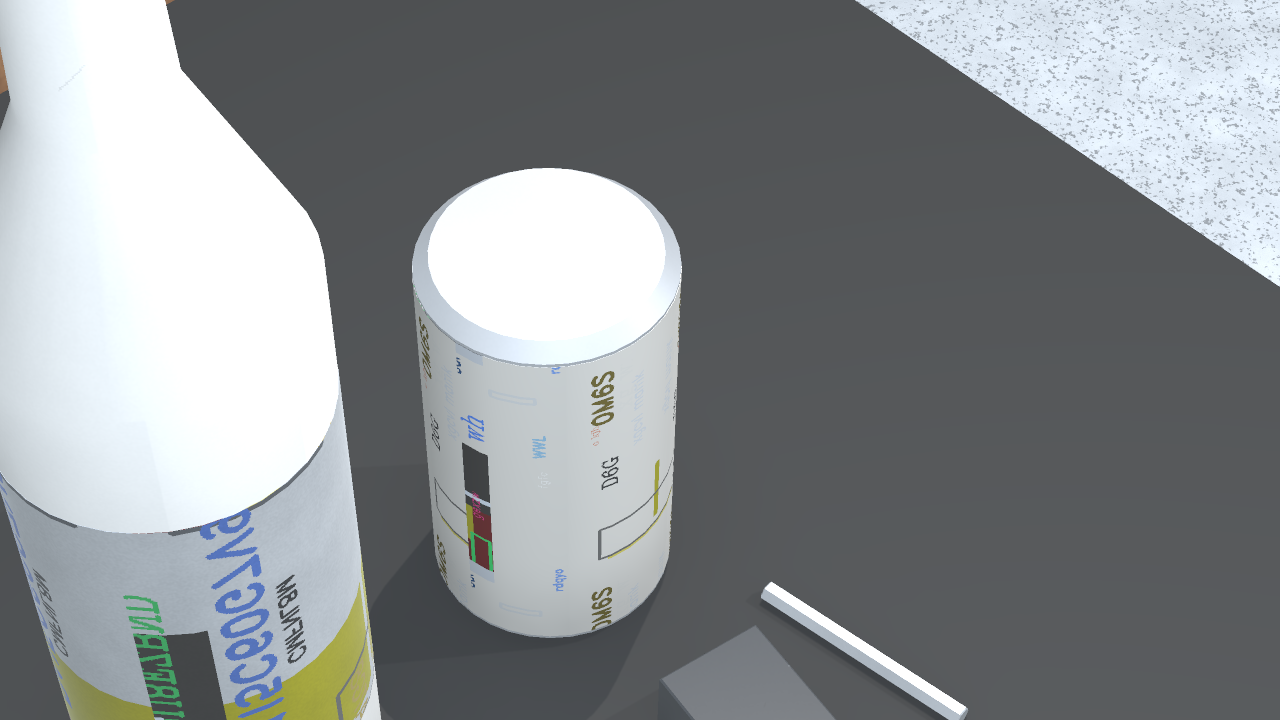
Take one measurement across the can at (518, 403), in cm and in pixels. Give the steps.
Actual span ≈ 6.4 cm
Edges: (423, 403), (675, 403)
Apparent span = 675 - 423 = 252 px
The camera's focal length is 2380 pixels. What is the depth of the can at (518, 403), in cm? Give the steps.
Distance = focal length · actual span / apparent span = 2380 · 6.4 / 252 = 60.4 cm
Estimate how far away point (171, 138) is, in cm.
44.4
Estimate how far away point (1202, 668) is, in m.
0.650
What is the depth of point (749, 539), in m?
0.676
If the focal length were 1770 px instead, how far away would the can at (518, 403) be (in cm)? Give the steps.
Distance = focal length · actual span / apparent span = 1770 · 6.4 / 252 = 45.0 cm
